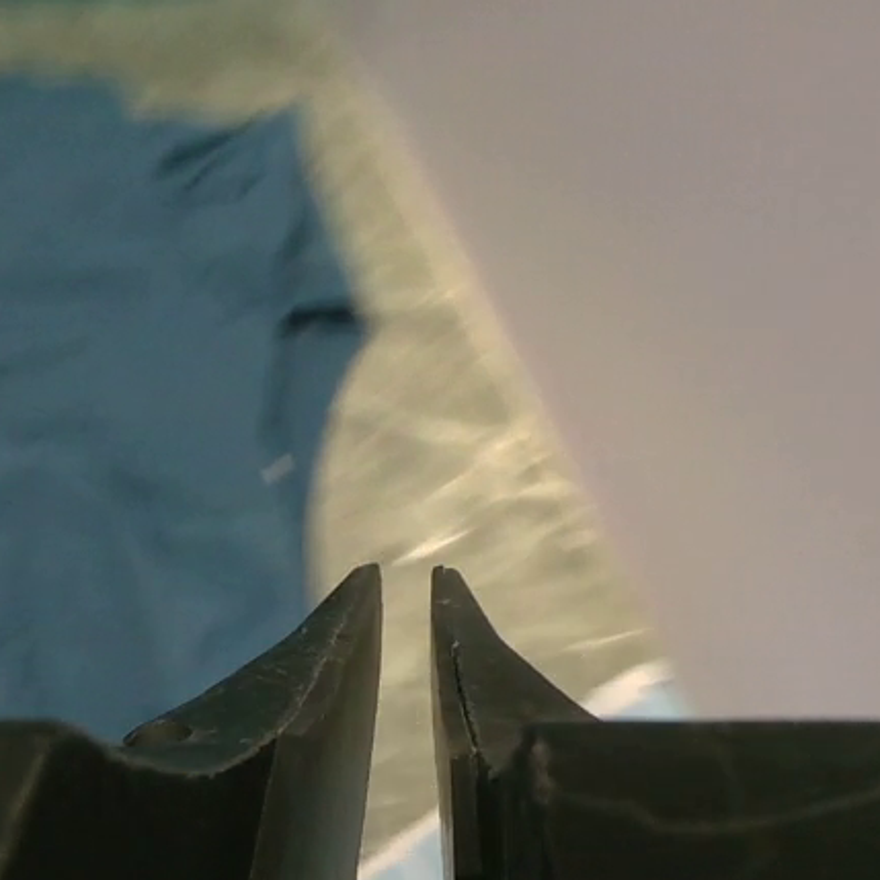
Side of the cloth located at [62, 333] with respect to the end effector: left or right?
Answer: left
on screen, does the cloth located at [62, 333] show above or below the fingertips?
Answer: above
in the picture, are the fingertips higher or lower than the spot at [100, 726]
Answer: higher
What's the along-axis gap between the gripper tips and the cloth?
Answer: roughly 14.4 centimetres
